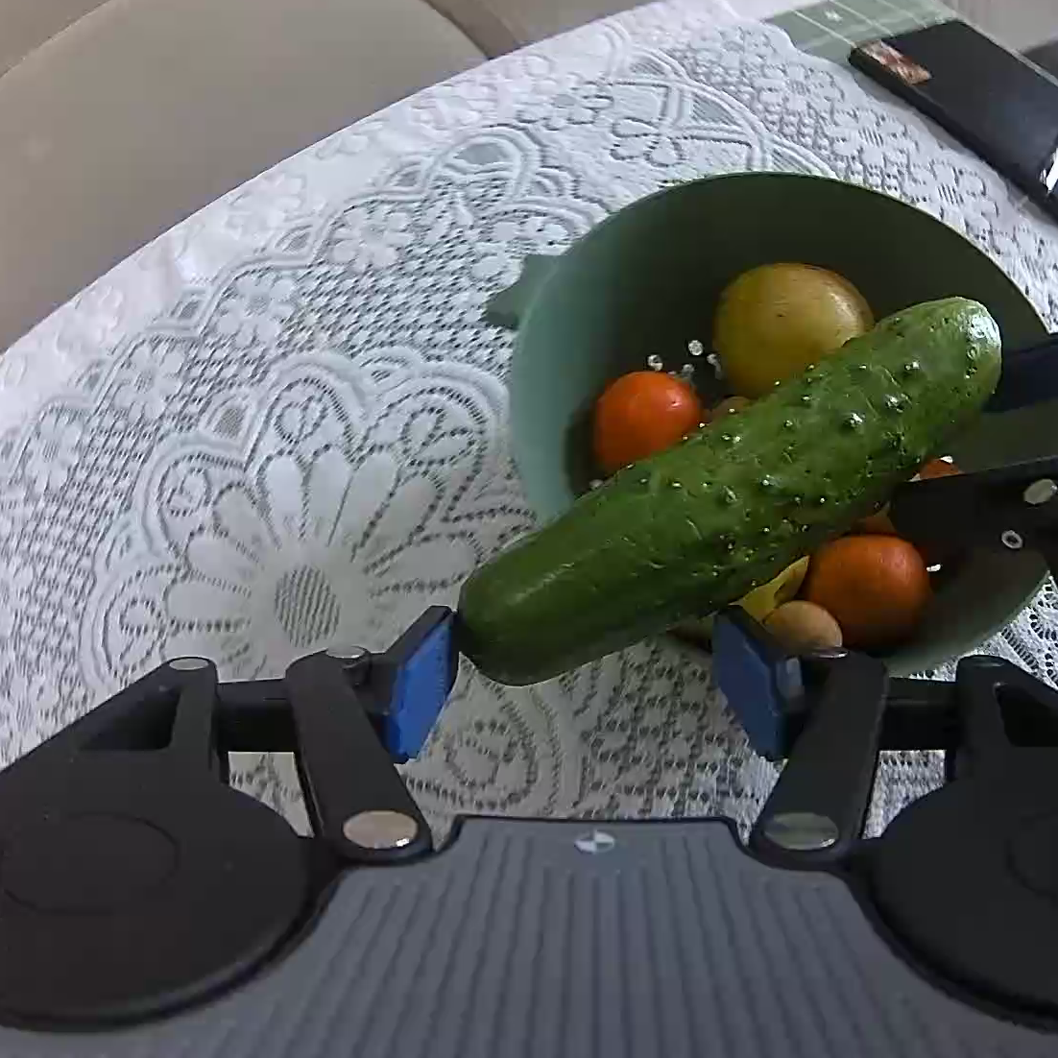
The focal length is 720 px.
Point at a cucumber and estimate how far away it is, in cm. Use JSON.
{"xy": [698, 522], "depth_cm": 13.5}
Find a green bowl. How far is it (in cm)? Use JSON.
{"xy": [639, 284], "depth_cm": 27.8}
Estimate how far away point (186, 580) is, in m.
0.29
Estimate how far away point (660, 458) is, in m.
0.15
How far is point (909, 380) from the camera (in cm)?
14.4
